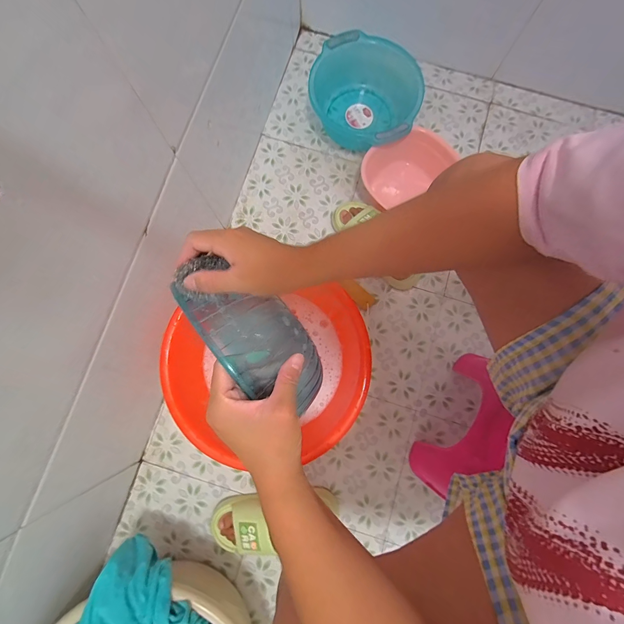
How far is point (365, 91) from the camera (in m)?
0.748
